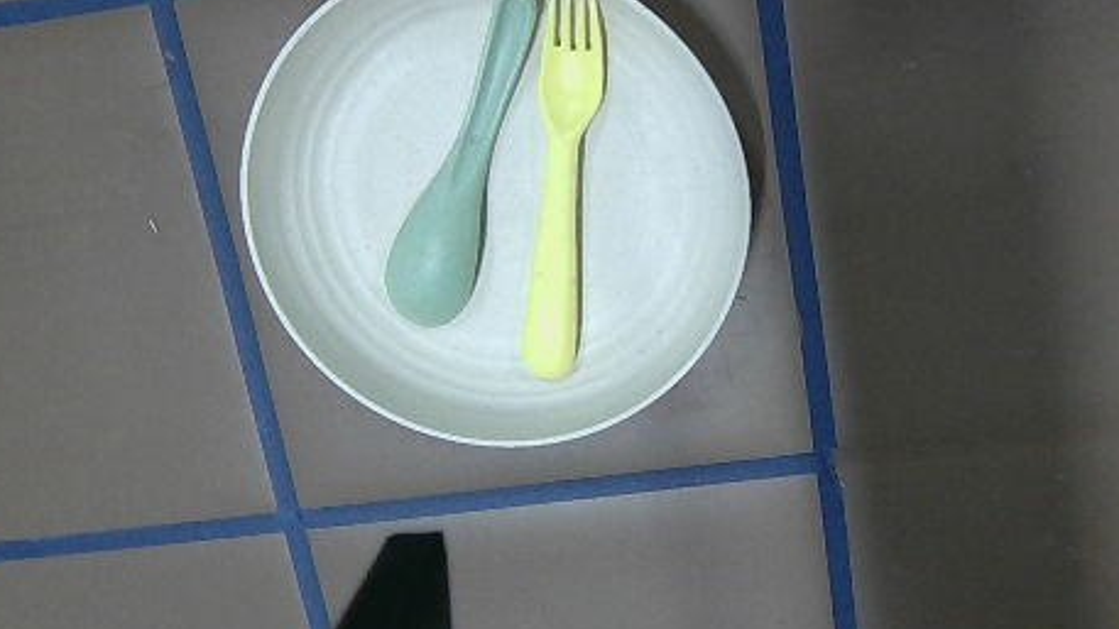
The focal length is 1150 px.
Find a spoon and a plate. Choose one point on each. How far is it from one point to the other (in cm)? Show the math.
Spoon: at (434, 260), depth ≈ 47.1 cm
Plate: at (363, 96), depth ≈ 47.0 cm
Gap across the image ≈ 7.3 cm
Depth gap = 47.1 − 47.0 = 0.1 cm
Total distance = √(gap across the image² + depth gap²) = √(7.3² + 0.1²) = 7.3 cm
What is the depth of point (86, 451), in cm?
53.0
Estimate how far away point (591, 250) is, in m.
0.486
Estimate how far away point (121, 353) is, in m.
0.517
